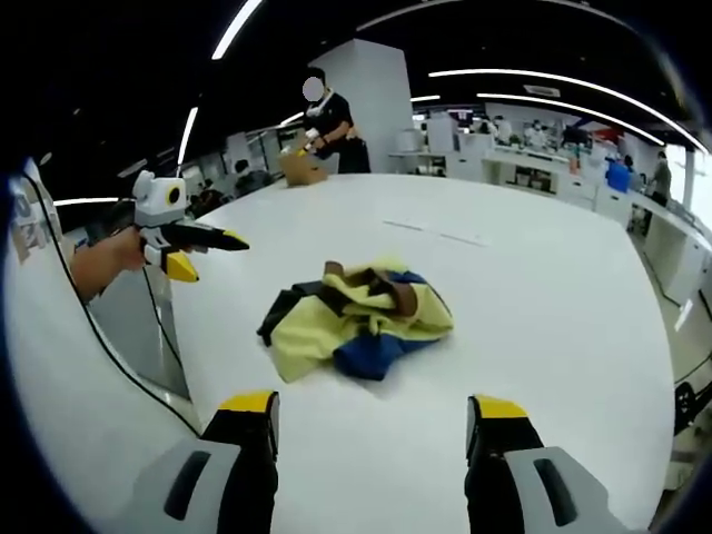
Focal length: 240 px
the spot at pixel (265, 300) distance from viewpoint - 39.9 centimetres.
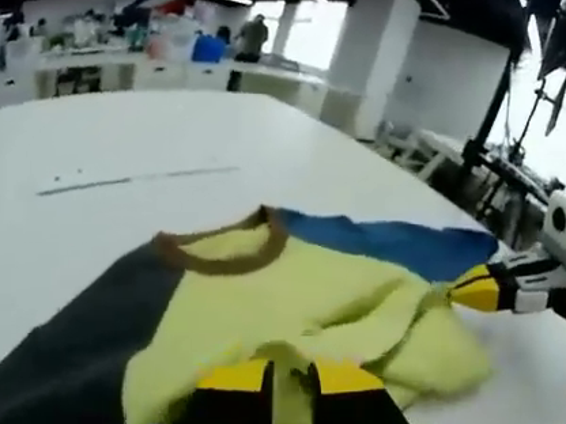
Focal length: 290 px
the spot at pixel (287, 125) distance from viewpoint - 72.2 centimetres.
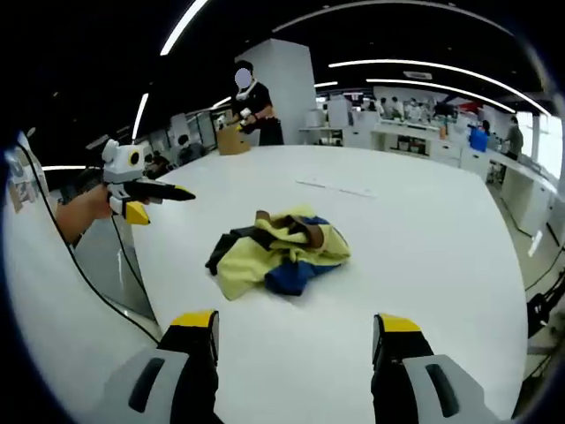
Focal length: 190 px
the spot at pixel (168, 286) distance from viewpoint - 30.8 centimetres.
